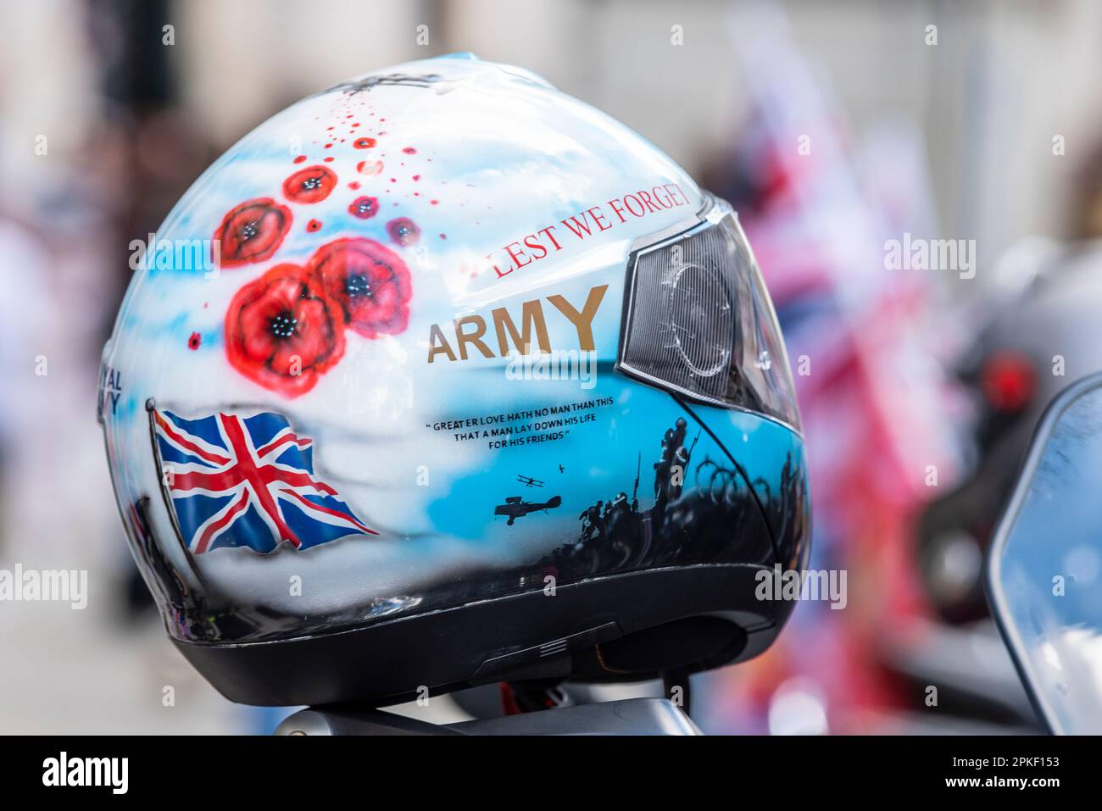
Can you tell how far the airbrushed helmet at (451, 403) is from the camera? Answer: 80.8 cm
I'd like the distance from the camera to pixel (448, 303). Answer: 81.0 cm
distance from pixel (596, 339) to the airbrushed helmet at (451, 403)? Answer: 7.5 cm
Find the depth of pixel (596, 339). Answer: 83.0 cm
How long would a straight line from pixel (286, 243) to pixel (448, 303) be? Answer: 7.8 cm
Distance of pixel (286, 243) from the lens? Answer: 81.4 cm
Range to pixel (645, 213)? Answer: 86.5 cm
